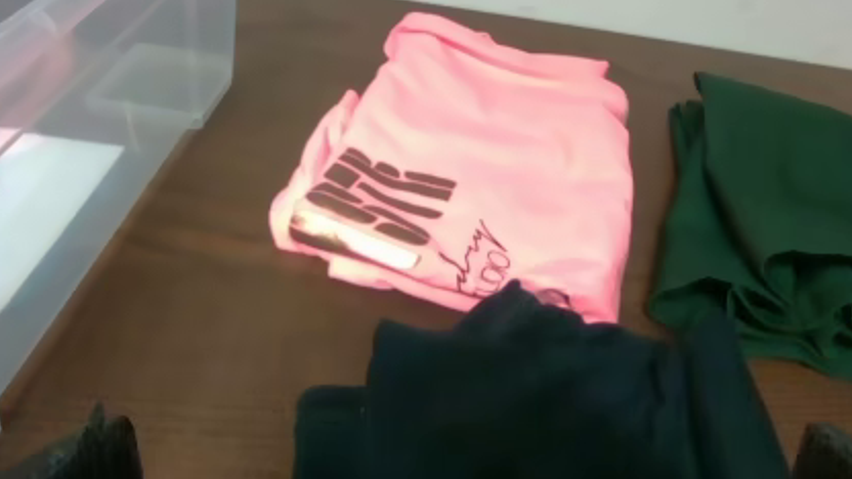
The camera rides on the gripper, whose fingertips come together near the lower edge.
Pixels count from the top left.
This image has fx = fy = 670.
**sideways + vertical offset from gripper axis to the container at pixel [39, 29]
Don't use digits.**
Thirteen centimetres to the left / four centimetres up.

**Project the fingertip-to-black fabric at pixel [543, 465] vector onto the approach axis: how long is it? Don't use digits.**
Eleven centimetres.

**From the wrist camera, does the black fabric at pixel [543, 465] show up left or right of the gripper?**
Right.

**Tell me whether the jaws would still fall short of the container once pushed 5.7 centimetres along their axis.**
Yes.

